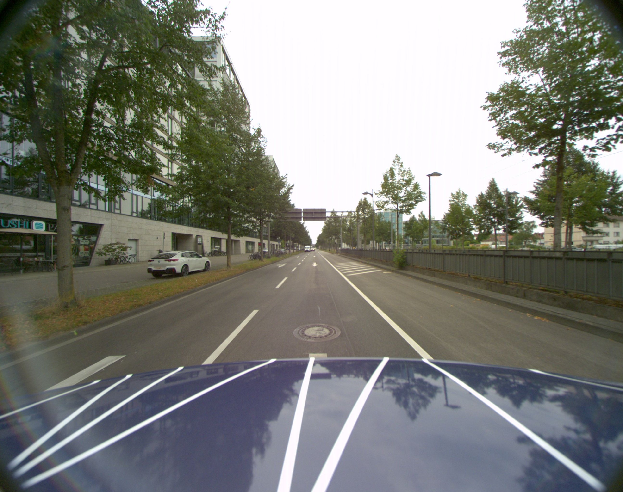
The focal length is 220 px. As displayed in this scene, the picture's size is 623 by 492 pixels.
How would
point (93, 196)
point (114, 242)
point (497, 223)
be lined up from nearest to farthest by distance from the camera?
1. point (93, 196)
2. point (114, 242)
3. point (497, 223)

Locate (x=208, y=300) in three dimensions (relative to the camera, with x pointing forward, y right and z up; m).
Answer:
(7.38, -3.51, -1.74)

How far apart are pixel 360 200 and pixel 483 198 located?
22.6 meters

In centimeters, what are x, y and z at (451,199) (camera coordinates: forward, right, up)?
(2541, 1618, 571)

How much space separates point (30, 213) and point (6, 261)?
3331mm

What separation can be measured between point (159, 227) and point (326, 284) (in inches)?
1032

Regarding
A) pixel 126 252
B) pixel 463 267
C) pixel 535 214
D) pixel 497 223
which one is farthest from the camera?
pixel 497 223

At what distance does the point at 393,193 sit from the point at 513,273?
399 inches

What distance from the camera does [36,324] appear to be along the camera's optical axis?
4.67 meters

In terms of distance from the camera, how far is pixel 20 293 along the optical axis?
29.0ft

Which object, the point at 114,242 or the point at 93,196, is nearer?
the point at 93,196

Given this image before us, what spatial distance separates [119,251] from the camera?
21.3 m

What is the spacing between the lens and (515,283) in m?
5.73

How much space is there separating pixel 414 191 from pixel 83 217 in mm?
25669

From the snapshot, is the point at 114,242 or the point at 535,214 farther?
the point at 535,214

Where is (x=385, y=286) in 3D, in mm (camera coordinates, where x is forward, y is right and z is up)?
(8773, 2927, -1529)

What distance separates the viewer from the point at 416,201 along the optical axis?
558 inches

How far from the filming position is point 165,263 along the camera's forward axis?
12.1 m

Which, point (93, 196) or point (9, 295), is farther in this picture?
point (9, 295)

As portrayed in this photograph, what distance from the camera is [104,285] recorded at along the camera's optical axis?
35.4ft

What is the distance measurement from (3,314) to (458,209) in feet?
103

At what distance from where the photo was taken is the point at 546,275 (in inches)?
195

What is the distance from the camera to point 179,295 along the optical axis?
7.61m
